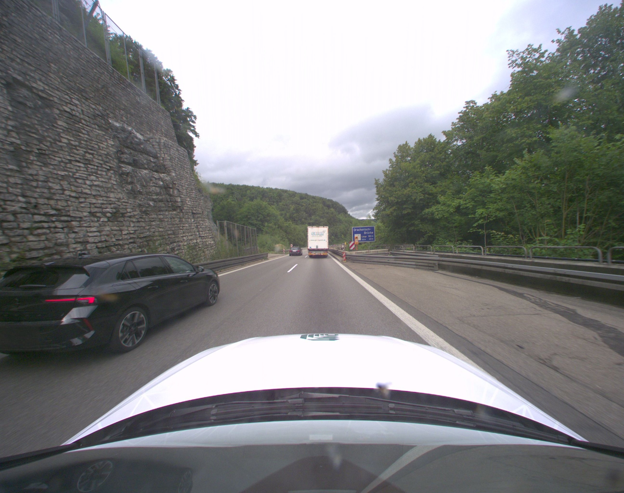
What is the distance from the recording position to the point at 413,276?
1046 cm

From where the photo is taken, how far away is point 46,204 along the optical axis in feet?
22.7

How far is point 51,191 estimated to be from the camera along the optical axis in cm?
715

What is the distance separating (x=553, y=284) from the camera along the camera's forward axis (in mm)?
6381

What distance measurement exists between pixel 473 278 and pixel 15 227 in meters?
14.4

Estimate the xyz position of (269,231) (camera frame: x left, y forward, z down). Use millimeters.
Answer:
(15344, 76466, -4312)

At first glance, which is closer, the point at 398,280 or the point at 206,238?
the point at 398,280

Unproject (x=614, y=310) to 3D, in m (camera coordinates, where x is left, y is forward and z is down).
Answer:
(-5.93, 4.65, 1.28)

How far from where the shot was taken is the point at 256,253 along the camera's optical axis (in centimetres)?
2835

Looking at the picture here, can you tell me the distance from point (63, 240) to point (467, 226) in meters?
24.3

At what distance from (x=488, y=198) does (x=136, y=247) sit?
20.5m

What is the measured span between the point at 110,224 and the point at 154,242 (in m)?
2.18

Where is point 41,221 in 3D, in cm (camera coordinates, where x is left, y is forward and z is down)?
(787, 668, -67)

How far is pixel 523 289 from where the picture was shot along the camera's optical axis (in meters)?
6.82

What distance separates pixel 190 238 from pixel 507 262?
51.0 ft

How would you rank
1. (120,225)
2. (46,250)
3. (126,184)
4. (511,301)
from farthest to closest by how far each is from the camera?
(126,184), (120,225), (46,250), (511,301)

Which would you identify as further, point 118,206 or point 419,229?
point 419,229

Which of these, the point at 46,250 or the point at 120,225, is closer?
the point at 46,250

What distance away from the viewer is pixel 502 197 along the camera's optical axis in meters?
15.1

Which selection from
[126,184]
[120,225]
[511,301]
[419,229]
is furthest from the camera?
[419,229]

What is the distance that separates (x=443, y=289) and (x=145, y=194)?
45.9ft

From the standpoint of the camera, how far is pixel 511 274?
7.83 metres

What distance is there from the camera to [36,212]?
258 inches
